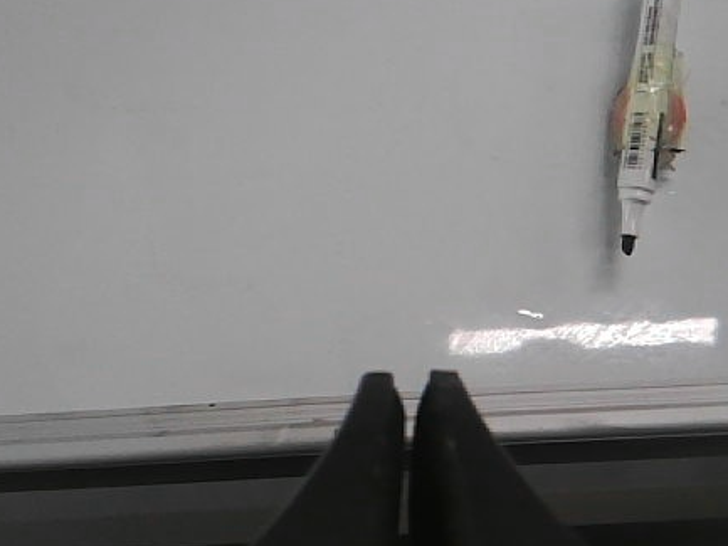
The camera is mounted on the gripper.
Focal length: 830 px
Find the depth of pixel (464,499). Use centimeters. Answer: Maybe 8.3 centimeters.
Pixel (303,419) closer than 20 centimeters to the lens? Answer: no
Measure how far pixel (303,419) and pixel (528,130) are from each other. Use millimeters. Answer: 151 millimeters
